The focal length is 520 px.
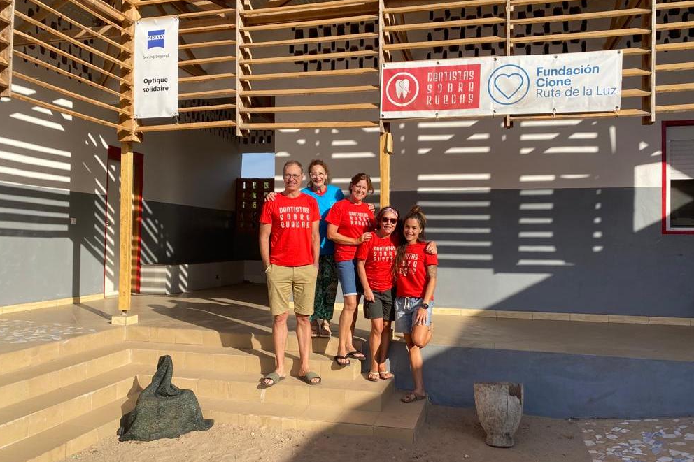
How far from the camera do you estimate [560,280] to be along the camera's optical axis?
6.31 m

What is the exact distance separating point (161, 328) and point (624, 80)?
5.98 metres

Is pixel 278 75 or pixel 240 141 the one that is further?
pixel 240 141

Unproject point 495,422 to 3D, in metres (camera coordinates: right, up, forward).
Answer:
(1.10, -1.41, 3.82)

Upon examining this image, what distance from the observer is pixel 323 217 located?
456 cm

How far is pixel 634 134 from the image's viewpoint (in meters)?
6.15

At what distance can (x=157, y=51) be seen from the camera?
565 cm

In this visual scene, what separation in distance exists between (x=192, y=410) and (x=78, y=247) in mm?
4632

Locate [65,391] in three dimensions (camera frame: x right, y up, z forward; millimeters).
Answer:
(-2211, -1258, 4086)

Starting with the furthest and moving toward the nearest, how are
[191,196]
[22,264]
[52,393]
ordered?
[191,196] → [22,264] → [52,393]

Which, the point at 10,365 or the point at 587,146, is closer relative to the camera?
the point at 10,365

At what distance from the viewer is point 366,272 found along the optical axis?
4250 millimetres

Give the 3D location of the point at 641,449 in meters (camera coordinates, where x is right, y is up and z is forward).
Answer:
(2.11, -1.57, 3.72)

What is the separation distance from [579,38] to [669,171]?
7.82 ft

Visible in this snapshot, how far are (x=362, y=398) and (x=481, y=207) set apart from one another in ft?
11.0

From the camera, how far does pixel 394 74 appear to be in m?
5.03

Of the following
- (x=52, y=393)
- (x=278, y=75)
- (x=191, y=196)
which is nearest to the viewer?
(x=52, y=393)

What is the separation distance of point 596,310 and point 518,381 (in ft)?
7.66

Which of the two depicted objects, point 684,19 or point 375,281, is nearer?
point 375,281

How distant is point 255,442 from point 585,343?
311 centimetres

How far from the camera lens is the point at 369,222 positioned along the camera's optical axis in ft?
14.3

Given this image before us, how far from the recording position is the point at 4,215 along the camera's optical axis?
6.46m

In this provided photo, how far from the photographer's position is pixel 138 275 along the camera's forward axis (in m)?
8.90
